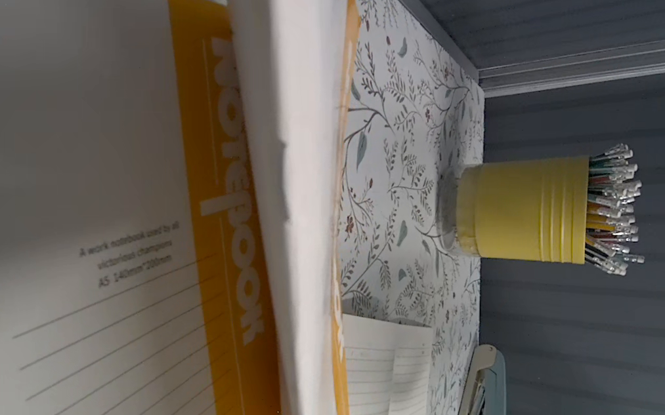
**I need to know: is the spot at pixel <625, 375> over 1000 millimeters from the camera?**
no

**Given the spot at pixel <559, 143> and the spot at pixel <390, 22>, return the one closer to the camera.**
the spot at pixel <390, 22>

**What's the distance from my viewpoint to the spot at pixel <472, 379>?**
706 millimeters

**Estimate how far from the lens the spot at pixel <179, 35> is.**
158 millimeters

**the depth at the spot at pixel <569, 255>?**
497 millimeters

**What's the distance from my viewpoint to the spot at pixel <639, 44>?**
712 millimeters

